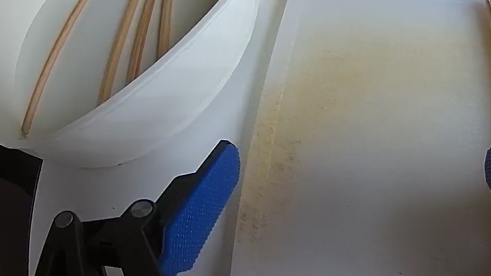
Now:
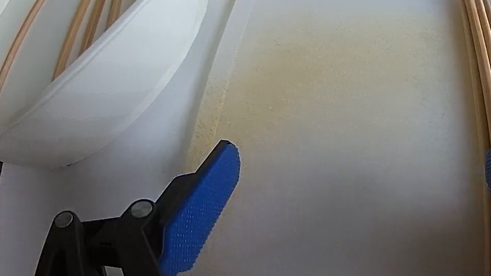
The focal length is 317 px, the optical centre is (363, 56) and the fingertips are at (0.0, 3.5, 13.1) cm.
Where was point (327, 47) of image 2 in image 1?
[372, 54]
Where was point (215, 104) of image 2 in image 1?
[273, 106]
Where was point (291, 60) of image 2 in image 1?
[340, 65]
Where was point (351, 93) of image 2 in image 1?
[394, 96]
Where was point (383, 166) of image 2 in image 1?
[422, 161]
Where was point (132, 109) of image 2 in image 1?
[191, 110]
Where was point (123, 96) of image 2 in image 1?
[187, 98]
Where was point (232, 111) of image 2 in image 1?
[288, 112]
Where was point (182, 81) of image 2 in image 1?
[237, 84]
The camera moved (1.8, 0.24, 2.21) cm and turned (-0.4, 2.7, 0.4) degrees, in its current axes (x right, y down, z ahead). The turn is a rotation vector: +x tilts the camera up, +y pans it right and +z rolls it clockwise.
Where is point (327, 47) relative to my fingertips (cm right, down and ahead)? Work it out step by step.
Same point in image 1: (372, 54)
Lens distortion: small
Corrected for the turn = (372, 54) rotated by (0.4, -2.7, -0.4) degrees = (357, 52)
Parallax in x = 357 − 327 = 30 px
Pixels from centre = 357 − 363 = -6 px
Depth = (focal length × move right − pixels from centre × move ahead) ÷ parallax = (317 × 1.8 − (-6) × 2.21) ÷ 30 = (570.6 − (-13.26)) ÷ 30 = 583.86 ÷ 30 = 19.5 cm
Right of the camera = (x − centre x) × depth ÷ focal length = (327 − 363) × 19.5 ÷ 317 = -2.2 cm
Down from the camera = (y − centre y) × depth ÷ focal length = (47 − 56) × 19.5 ÷ 317 = -0.6 cm
From the fingertips = (right, down, depth) − fingertips = (-2.2, -0.6, 19.5) − (0.0, 3.5, 13.1) = (-2.2, -4.1, 6.4) cm
Is that point where the fingertips would close? no
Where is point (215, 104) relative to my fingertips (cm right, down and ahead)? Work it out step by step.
Same point in image 1: (273, 106)
Lens distortion: too large to triangulate
Estimated depth ≈ 15.8 cm
Right of the camera ≈ -8.1 cm
Down from the camera ≈ 2.6 cm
From the fingertips = (right, down, depth) − fingertips = (-8.1, 2.6, 15.8) − (0.0, 3.5, 13.1) = (-8.1, -0.9, 2.7) cm
Is that point where the fingertips would close? no
